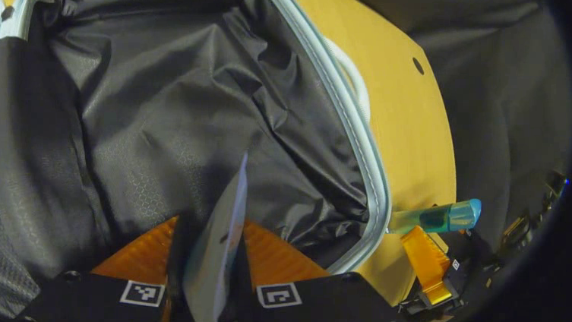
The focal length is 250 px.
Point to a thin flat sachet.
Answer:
(219, 247)

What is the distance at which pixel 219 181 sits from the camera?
179 millimetres

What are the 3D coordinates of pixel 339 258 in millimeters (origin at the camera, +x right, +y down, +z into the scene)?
(47, 88, 178)

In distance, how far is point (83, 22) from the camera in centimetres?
11.2

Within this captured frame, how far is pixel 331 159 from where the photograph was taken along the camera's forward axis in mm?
213

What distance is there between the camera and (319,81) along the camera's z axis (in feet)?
0.661

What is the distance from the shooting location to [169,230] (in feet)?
0.391

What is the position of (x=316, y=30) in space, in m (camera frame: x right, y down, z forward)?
(0.035, -0.127, 0.188)

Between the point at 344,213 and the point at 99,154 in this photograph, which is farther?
the point at 344,213

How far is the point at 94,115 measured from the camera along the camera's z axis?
0.406 feet

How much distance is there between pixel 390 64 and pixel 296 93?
1.132ft

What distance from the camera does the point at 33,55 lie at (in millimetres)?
64

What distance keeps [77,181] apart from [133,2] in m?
0.171

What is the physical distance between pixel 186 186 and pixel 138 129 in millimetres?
59

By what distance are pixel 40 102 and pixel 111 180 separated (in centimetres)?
7.6

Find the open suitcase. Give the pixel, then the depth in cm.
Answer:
(183, 96), 17.1 cm

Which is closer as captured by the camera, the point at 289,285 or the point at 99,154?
the point at 289,285

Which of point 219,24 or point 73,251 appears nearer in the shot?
point 73,251

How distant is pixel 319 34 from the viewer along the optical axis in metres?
0.189
